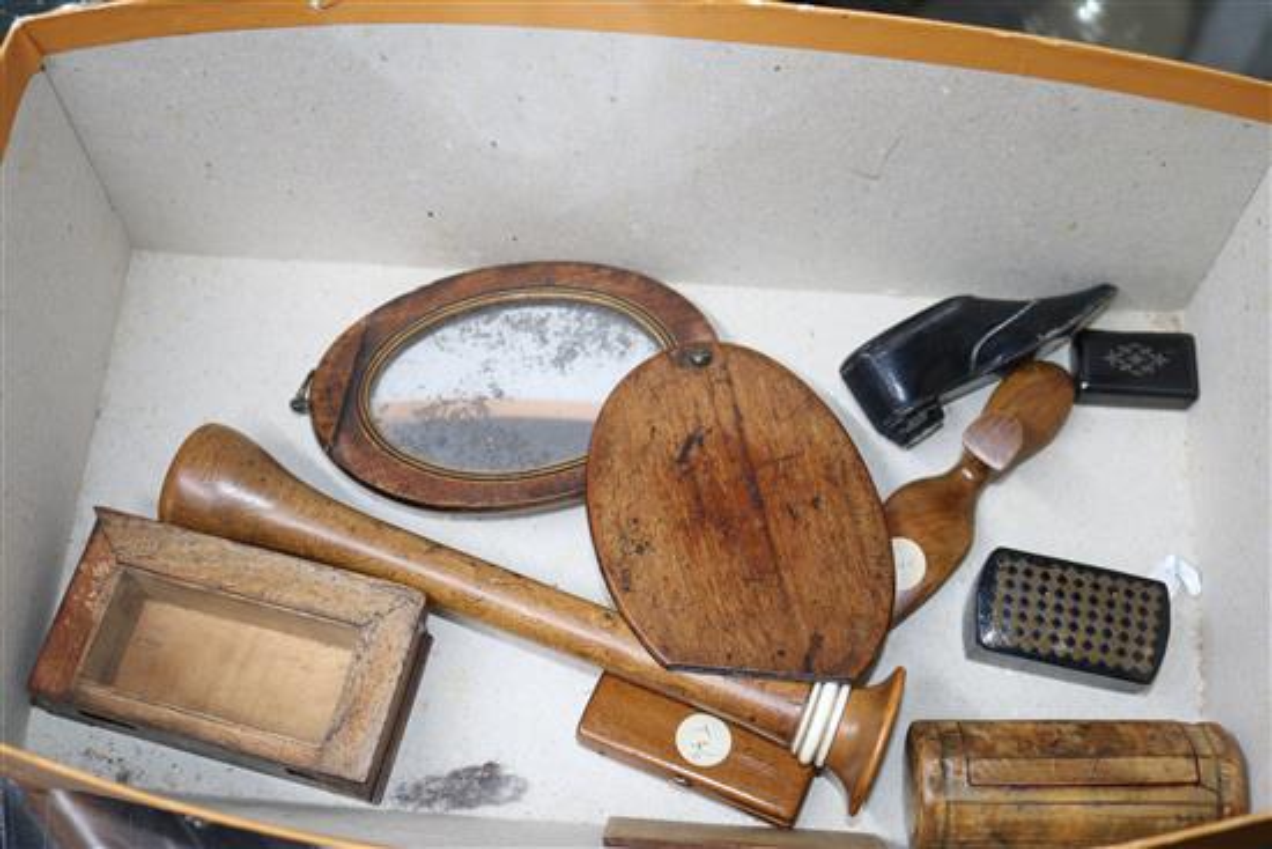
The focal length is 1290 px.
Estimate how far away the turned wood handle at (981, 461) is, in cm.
35.3
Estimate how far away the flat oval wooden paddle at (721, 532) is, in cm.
32.5
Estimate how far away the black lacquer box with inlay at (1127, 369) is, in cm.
37.6
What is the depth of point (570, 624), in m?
0.336
